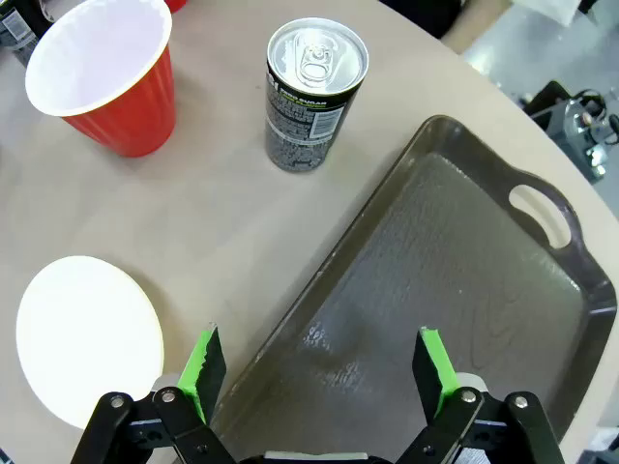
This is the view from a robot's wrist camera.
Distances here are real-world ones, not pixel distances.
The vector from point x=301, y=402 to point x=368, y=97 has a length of 9.0 inches.
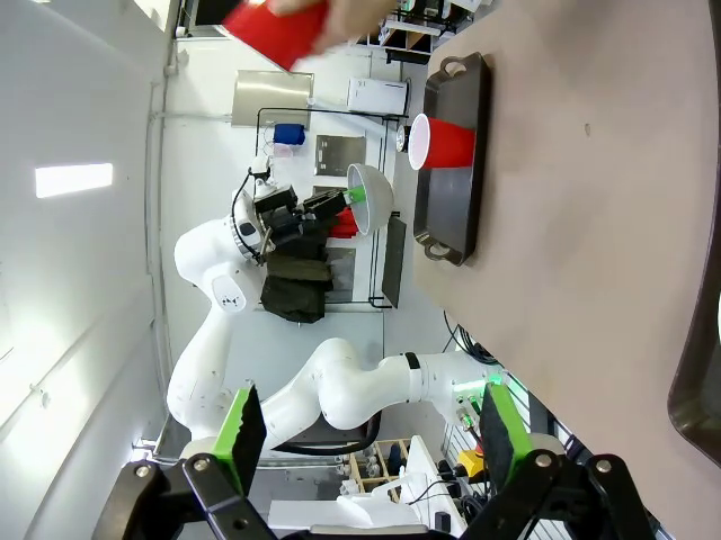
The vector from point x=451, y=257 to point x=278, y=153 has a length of 158.4 inches.
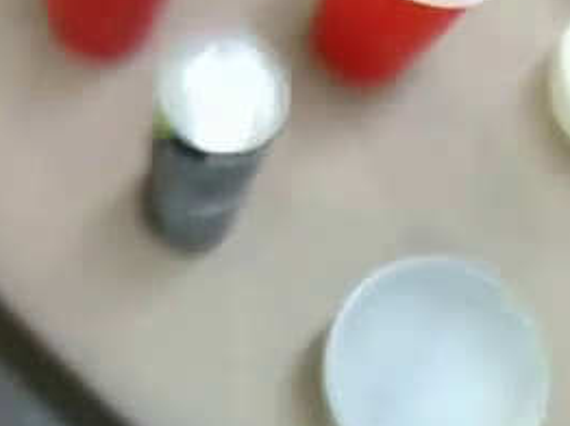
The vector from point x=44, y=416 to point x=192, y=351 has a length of 3.1 inches.
